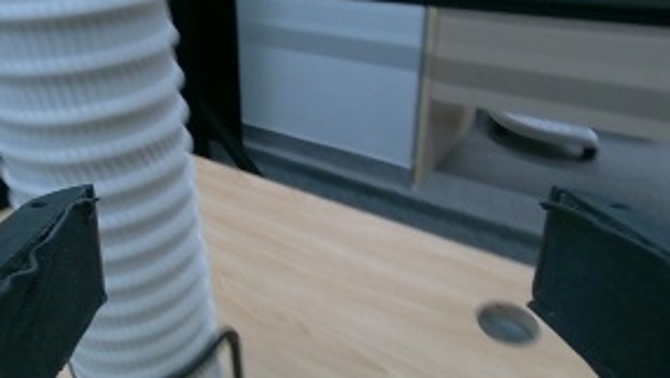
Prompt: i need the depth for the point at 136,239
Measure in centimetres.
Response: approx. 19.5 cm

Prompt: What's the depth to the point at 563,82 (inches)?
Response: approx. 56.8 in

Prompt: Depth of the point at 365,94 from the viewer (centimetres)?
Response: approx. 170.0 cm

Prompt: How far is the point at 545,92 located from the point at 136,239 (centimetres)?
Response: approx. 146.9 cm

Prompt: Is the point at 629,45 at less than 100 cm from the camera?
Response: no

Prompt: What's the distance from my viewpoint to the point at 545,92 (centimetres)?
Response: approx. 147.7 cm

